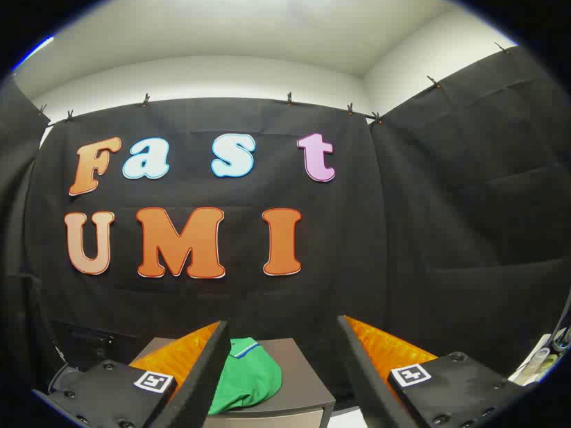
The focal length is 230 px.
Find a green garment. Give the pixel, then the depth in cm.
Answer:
(248, 383), 29.6 cm

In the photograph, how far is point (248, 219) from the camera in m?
0.975

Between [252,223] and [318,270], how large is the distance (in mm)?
386

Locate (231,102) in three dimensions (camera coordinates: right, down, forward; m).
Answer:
(-0.298, -0.732, 1.119)

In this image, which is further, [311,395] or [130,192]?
[130,192]

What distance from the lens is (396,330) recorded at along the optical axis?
927mm

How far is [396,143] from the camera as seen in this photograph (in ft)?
3.747

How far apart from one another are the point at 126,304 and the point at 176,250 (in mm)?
388

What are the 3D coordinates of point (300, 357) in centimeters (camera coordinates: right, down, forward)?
(3.6, 37.5, 42.2)

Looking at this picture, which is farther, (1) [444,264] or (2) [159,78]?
(2) [159,78]

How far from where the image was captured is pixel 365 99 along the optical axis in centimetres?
151.4

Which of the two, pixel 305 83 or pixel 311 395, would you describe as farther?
pixel 305 83

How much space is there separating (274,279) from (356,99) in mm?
1559

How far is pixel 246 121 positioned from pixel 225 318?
110.8 cm

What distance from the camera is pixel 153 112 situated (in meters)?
0.996

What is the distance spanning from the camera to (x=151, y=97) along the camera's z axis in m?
1.052

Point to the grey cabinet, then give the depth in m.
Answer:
(297, 389), 0.290 m

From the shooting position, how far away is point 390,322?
0.974 m

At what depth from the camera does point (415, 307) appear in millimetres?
882

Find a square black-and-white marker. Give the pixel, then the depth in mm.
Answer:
[154, 380], 52 mm
